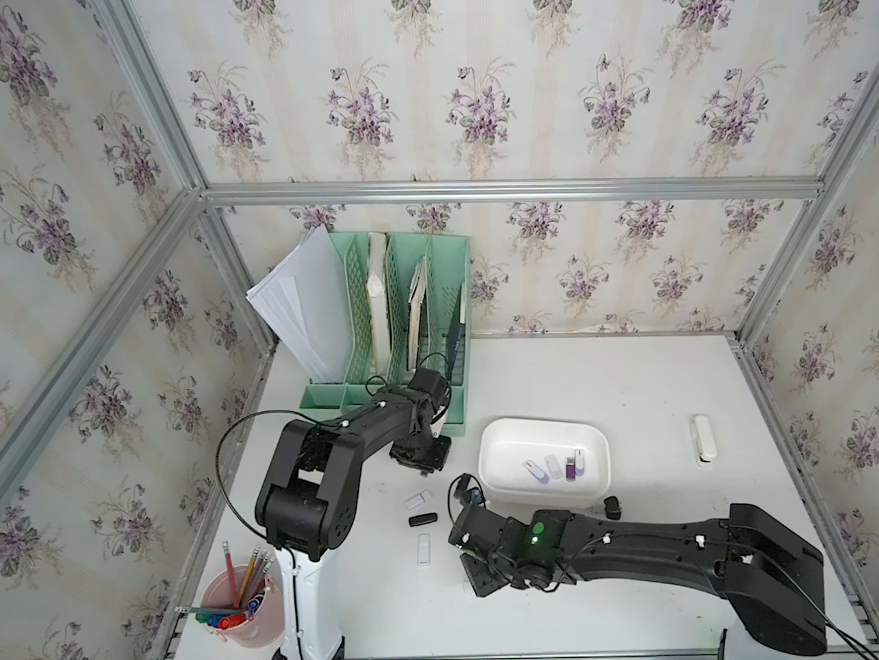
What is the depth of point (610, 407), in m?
1.10
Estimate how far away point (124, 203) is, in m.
0.79
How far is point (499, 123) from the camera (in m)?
0.90
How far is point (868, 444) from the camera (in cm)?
90.0
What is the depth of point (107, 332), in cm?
70.2
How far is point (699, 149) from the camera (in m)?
0.94
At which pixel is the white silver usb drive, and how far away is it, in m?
(393, 531), 0.913 m
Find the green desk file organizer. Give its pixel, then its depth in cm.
(404, 305), 100.1 cm
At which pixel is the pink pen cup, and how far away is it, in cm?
(244, 604), 77.5 cm
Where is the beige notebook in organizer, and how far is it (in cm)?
(418, 288), 102.0 cm
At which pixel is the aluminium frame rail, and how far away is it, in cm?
(804, 188), 96.8 cm
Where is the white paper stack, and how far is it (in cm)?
(307, 299), 96.6 cm
